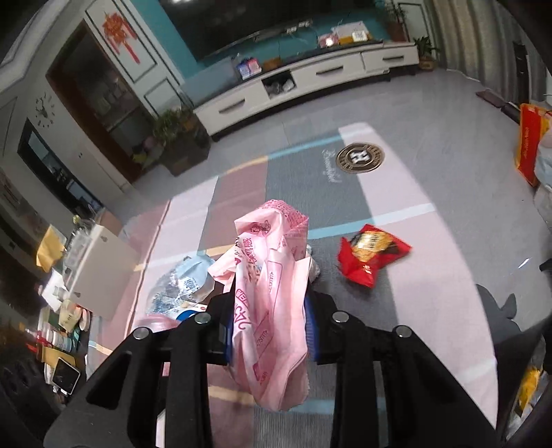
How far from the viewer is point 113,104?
7.368ft

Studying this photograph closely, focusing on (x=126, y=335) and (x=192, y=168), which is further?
(x=192, y=168)

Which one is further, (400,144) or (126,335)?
(400,144)

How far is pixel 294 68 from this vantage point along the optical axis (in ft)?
4.280

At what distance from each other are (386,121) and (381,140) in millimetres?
943

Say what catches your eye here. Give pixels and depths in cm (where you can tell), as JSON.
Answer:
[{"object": "TV cabinet", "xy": [311, 80], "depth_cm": 137.8}, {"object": "red snack packet", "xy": [368, 252], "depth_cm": 19.7}, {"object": "pink plastic bag", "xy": [269, 293], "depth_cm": 9.8}, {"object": "carton", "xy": [187, 314]}, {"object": "rug", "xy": [431, 293], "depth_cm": 16.7}]

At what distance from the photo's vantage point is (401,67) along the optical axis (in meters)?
1.259

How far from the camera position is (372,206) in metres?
0.261

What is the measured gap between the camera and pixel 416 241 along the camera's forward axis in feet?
0.679

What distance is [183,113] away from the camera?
1606 mm

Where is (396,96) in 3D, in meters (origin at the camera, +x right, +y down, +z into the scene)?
(0.896, -0.934, 1.152)

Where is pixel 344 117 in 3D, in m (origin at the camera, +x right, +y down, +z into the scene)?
(0.459, -0.688, 1.198)

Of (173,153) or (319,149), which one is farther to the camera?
(173,153)

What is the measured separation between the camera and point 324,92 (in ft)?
4.908

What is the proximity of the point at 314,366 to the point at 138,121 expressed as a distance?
3.933 meters

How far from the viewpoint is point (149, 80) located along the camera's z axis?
55.89 inches

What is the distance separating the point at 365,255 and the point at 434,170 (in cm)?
80.7

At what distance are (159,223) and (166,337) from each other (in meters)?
0.464
